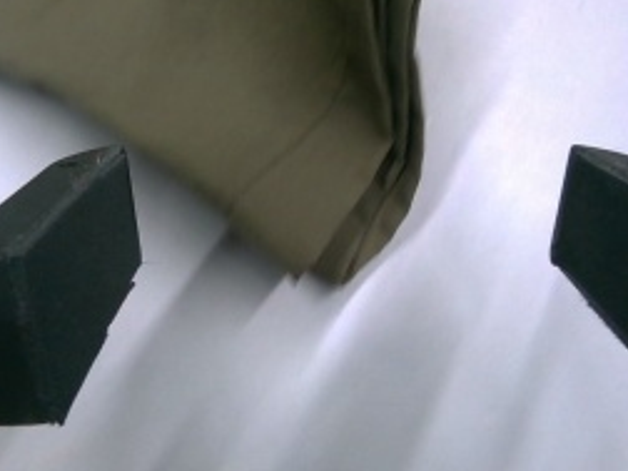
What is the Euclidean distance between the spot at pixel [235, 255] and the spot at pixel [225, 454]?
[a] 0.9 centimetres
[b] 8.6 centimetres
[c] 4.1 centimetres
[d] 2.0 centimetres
[c] 4.1 centimetres
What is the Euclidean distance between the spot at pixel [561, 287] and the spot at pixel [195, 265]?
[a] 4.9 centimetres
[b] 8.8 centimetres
[b] 8.8 centimetres
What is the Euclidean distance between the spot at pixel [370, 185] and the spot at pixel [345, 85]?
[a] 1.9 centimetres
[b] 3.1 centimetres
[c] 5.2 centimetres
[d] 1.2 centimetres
[b] 3.1 centimetres
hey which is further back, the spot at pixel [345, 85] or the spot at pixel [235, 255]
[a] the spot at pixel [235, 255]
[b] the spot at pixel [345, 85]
[b] the spot at pixel [345, 85]
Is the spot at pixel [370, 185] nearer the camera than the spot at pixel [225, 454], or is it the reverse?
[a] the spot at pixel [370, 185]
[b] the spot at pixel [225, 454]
[b] the spot at pixel [225, 454]
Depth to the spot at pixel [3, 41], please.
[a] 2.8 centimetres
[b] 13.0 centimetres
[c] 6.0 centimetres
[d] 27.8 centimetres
[b] 13.0 centimetres
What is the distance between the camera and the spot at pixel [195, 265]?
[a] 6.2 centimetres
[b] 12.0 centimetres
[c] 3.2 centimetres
[b] 12.0 centimetres
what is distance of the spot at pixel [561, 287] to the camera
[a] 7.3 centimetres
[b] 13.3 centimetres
[b] 13.3 centimetres
